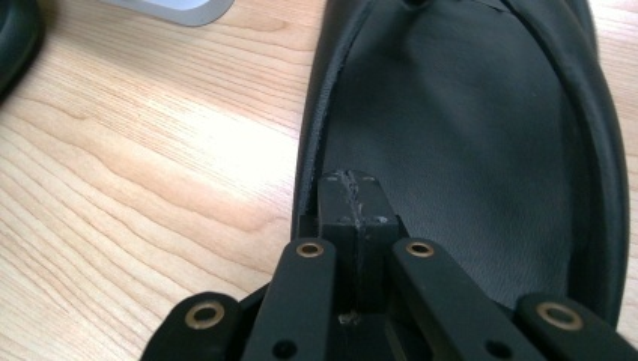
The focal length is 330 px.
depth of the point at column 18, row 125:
7.7 in
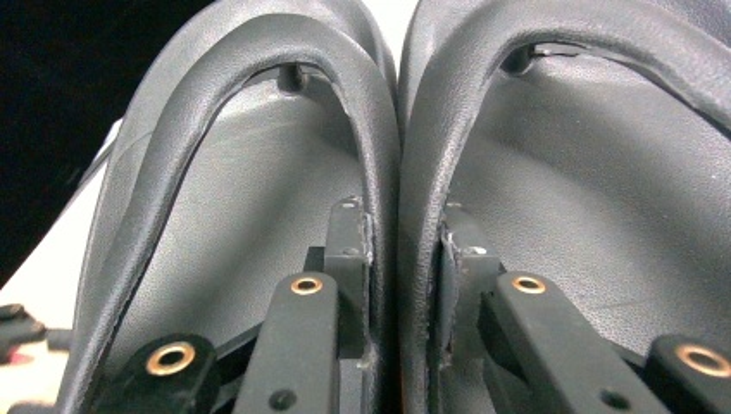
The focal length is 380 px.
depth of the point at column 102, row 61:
40.5 in
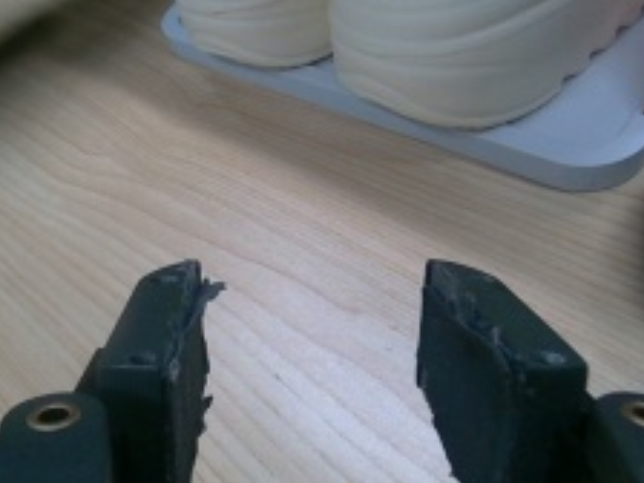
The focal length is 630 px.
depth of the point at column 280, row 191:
9.9 in
